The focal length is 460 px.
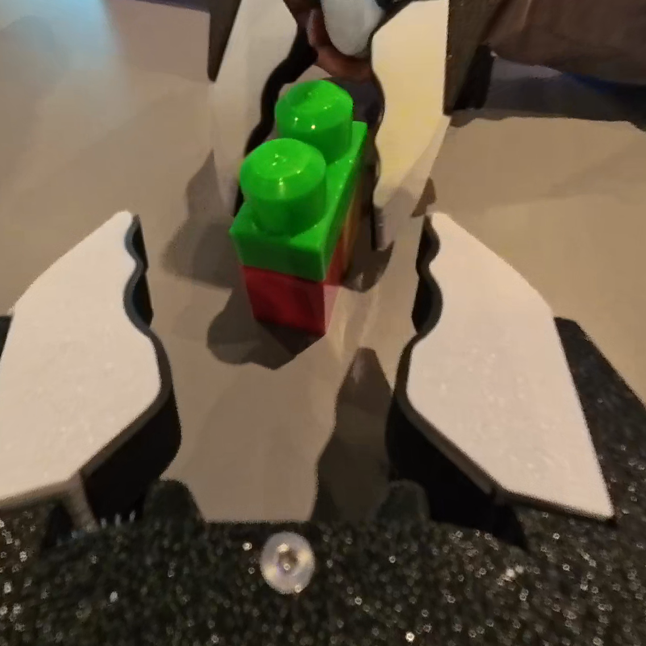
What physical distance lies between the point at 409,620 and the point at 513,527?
2.2 cm

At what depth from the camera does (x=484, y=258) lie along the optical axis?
0.108 m

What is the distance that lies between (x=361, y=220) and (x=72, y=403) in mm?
164

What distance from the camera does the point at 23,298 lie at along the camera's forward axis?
0.087m

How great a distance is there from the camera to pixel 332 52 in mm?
196

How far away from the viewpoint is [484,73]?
227mm

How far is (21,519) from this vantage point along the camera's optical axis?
0.059 metres

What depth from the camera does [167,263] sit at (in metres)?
0.209

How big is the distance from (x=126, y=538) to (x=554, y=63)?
0.958ft

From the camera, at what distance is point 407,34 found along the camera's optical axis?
0.153m

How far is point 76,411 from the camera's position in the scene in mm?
70

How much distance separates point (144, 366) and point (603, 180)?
0.238 meters

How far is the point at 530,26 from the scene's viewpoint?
8.59 inches

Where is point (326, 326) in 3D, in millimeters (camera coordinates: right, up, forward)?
(1, 1, 186)

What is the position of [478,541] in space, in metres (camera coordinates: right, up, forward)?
(0.017, -0.023, 0.059)

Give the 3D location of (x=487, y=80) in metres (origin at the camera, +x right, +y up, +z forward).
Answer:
(0.089, 0.132, 0.235)
